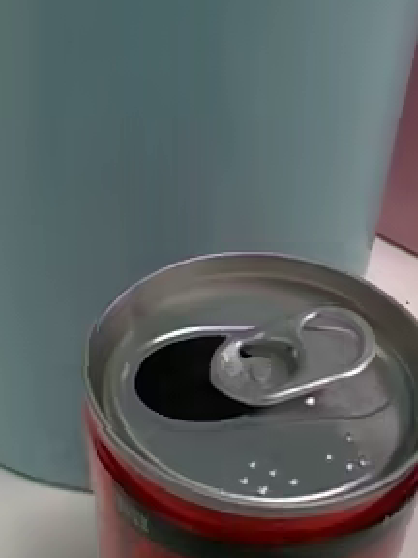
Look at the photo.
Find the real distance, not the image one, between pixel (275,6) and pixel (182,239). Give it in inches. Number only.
2.0
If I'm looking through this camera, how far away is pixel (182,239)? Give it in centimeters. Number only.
15.9
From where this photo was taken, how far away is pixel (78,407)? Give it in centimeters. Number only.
19.4
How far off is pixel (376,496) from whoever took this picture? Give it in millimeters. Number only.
97
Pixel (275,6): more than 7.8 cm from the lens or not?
yes
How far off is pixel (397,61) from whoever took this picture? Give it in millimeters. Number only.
172
